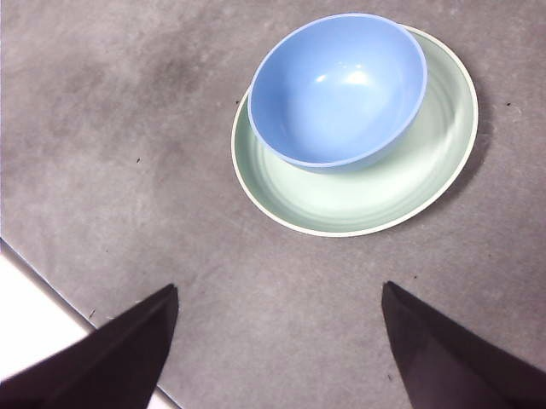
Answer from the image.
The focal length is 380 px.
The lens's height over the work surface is 0.30 metres.
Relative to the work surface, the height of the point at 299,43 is 0.05 metres.
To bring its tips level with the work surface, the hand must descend 0.18 metres.
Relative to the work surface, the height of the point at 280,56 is 0.05 metres.
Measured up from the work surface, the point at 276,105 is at 0.03 metres.
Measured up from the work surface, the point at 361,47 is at 0.03 metres.
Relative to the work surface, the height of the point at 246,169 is 0.02 metres.
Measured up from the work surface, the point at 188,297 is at 0.00 metres.
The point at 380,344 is 0.00 metres above the work surface.
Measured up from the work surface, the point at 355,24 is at 0.05 metres.
